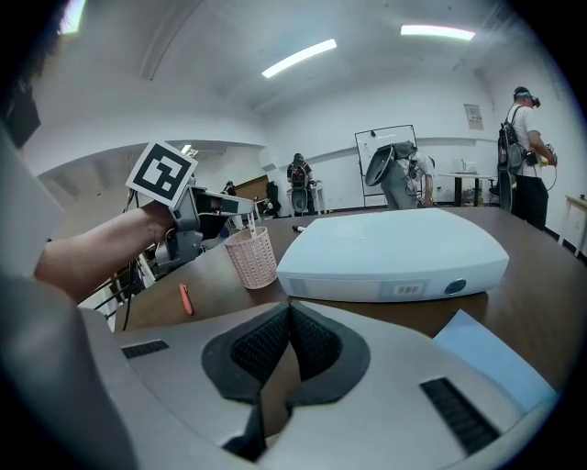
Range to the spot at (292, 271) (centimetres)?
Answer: The spot at (292, 271) appears at a camera distance of 18.0 cm.
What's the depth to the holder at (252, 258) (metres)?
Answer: The holder at (252, 258) is at a depth of 0.234 m.
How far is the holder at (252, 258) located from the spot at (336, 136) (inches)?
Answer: As the crow flies, the holder at (252, 258) to the spot at (336, 136) is 132.3 in.
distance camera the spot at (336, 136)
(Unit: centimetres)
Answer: Relative to the camera, the spot at (336, 136) sits at a depth of 259.4 cm.
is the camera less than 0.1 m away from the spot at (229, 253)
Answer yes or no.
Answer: no
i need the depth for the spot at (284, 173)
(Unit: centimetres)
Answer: Looking through the camera, the spot at (284, 173) is about 352.0 cm away.
